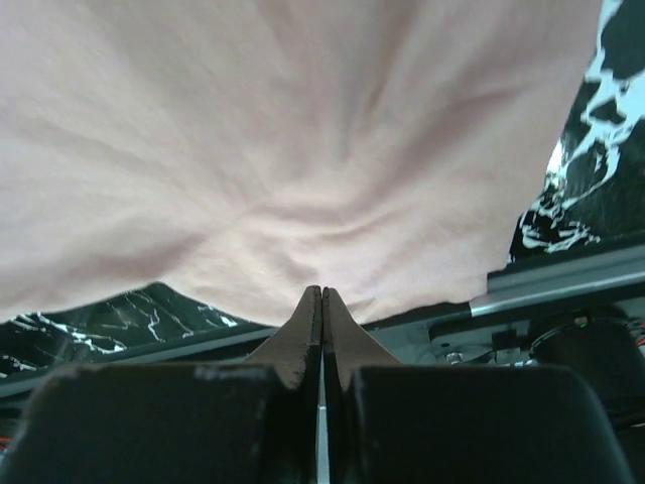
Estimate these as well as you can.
The spot at pixel x=598, y=109 appears at a camera distance of 16.5 cm.
From the viewpoint of this photo, the spot at pixel x=295, y=98 is 15.5 cm away.
A string stretched from the spot at pixel x=353, y=275 to the spot at pixel x=194, y=43 would measure 14.8 cm.
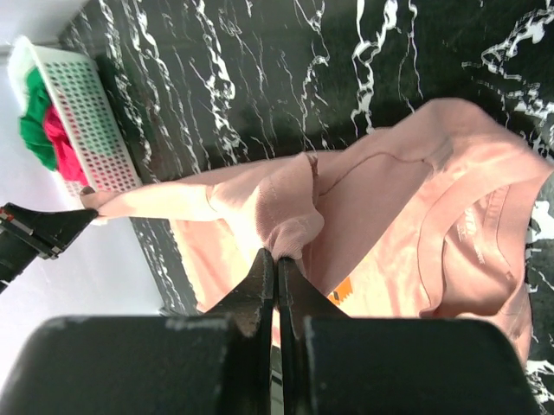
The spot at pixel x=234, y=311 appears at a camera distance of 8.2 cm.
From the viewpoint of this photo, the spot at pixel x=350, y=29 is 29.0 cm away.
A string stretched from the spot at pixel x=337, y=244 to the spot at pixel x=452, y=253 would measure 16.3 cm.
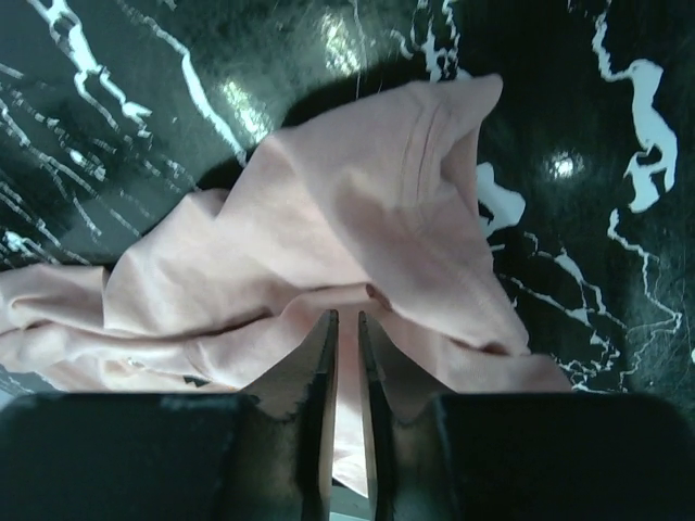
The spot at pixel x=248, y=468 appears at a camera distance of 4.3 cm.
From the viewpoint of this photo, the spot at pixel x=418, y=155 is 12.3 cm away.
A string stretched from the spot at pixel x=130, y=340 to the spot at pixel x=436, y=25 would measure 25.6 cm.
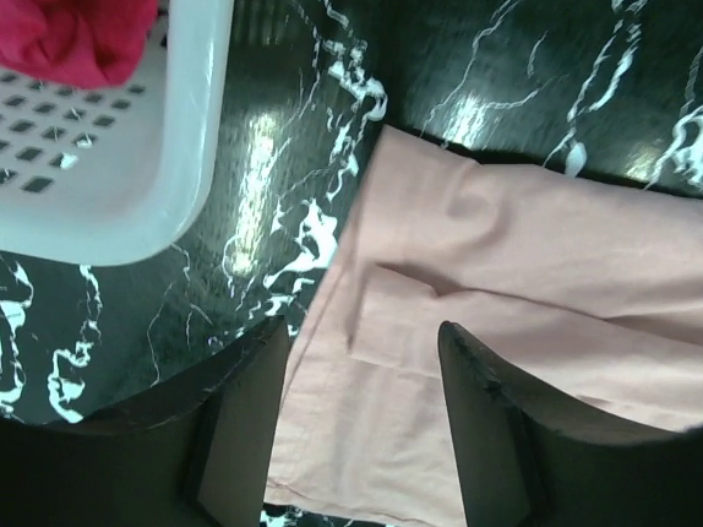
The spot at pixel x=154, y=407 appears at a camera distance of 7.9 cm.
From the viewpoint of this photo, the spot at pixel x=42, y=156 is 15.7 cm away.
A string stretched from the spot at pixel x=154, y=407 to the spot at pixel x=581, y=408 would measure 7.3 cm.
